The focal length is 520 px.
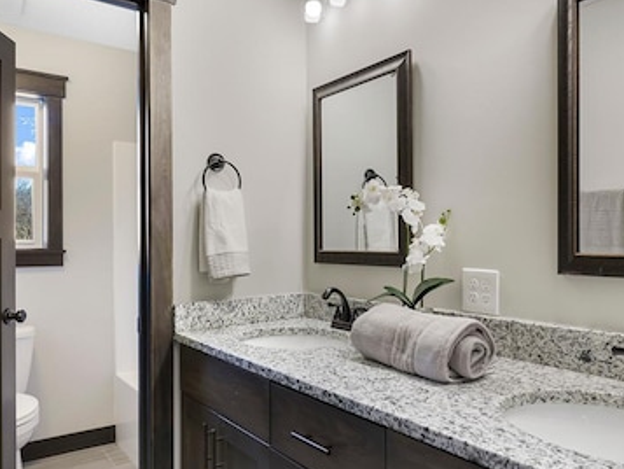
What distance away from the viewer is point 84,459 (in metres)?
2.92

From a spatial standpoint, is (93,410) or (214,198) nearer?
(214,198)

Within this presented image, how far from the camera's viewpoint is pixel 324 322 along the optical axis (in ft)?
6.64

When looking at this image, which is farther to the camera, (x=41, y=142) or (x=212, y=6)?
(x=41, y=142)

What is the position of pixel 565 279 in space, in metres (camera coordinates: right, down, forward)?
(0.65, 0.11, 1.27)

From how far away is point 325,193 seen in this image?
2.09 m

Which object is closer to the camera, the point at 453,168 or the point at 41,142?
the point at 453,168

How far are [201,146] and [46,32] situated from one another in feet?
5.39

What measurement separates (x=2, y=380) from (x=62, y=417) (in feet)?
3.24

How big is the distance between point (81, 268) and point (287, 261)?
1.48 metres

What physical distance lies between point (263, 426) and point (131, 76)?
2.55 m

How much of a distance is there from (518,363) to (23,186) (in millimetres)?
2790

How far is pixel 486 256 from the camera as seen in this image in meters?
1.46

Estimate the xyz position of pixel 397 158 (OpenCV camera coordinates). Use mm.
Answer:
(298, -258, 1744)

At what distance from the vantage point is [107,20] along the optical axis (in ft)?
9.09

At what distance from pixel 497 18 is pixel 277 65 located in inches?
38.4

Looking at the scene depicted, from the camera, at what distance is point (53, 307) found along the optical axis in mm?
2944

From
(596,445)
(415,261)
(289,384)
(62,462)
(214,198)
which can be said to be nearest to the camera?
(596,445)

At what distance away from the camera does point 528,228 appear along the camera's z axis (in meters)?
1.35

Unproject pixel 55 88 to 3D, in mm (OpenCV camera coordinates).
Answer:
(-1388, -794, 2963)

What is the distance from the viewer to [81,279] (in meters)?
3.03

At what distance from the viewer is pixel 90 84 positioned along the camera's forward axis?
10.2ft

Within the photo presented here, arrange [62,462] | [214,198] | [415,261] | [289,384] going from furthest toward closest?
[62,462], [214,198], [415,261], [289,384]
